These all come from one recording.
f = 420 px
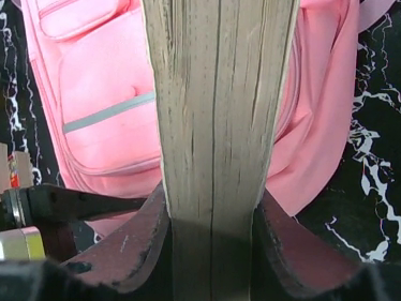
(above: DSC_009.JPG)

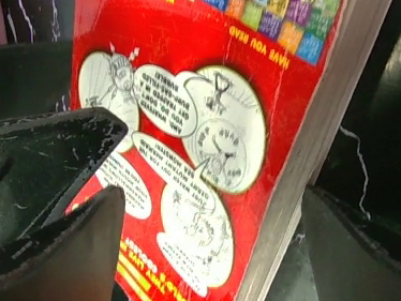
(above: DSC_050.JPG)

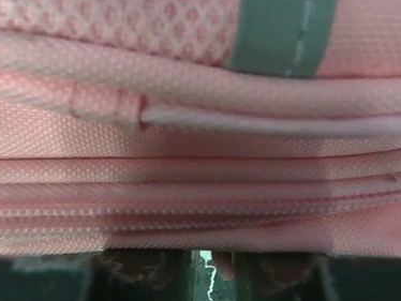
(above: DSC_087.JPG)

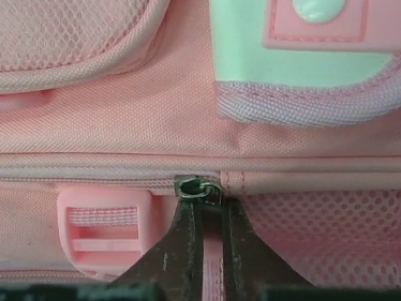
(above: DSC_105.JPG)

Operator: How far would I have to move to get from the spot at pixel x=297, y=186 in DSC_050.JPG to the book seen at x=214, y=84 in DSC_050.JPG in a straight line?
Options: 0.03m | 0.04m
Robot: 0.04m
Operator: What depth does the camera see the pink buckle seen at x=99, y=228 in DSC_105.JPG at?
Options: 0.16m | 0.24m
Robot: 0.16m
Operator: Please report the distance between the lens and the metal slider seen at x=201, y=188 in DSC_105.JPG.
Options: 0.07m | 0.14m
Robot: 0.14m
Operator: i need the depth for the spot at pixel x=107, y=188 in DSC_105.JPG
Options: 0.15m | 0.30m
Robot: 0.15m
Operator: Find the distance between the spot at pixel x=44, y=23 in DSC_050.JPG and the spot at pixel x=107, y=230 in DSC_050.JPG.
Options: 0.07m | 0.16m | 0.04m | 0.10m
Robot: 0.16m
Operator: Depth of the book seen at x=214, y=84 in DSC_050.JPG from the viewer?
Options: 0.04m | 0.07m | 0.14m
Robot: 0.14m
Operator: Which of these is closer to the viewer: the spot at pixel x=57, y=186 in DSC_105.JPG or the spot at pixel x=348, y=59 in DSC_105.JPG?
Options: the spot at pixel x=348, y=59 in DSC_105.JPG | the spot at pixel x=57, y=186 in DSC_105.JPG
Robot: the spot at pixel x=348, y=59 in DSC_105.JPG
